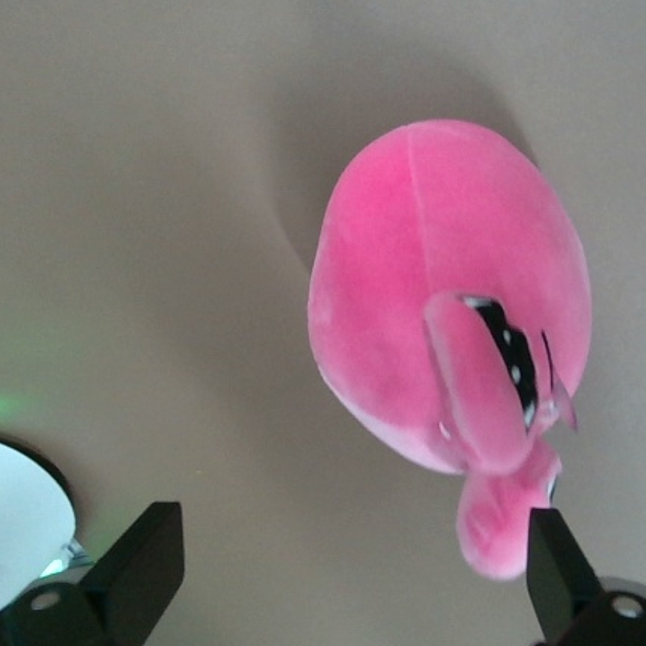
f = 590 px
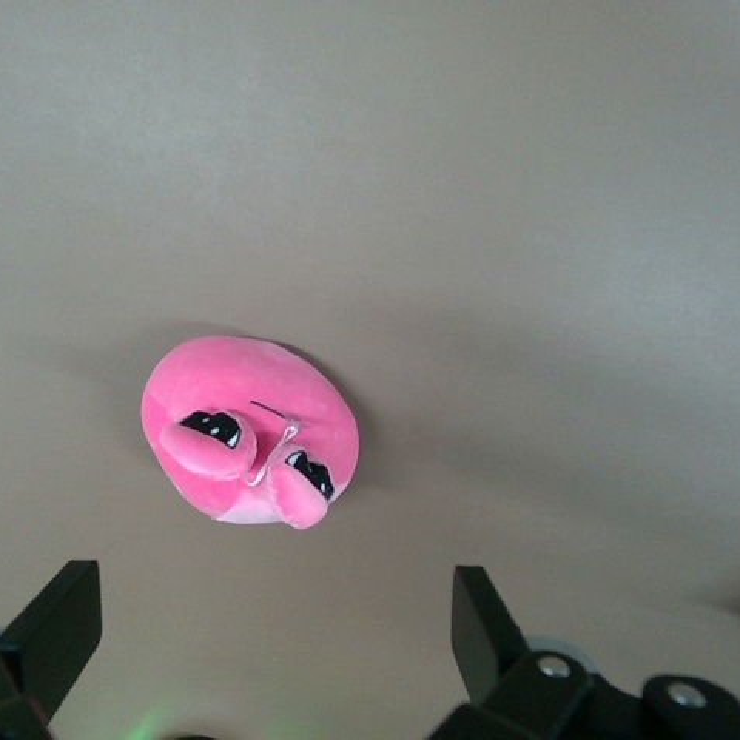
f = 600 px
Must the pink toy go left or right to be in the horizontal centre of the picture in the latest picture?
Right.
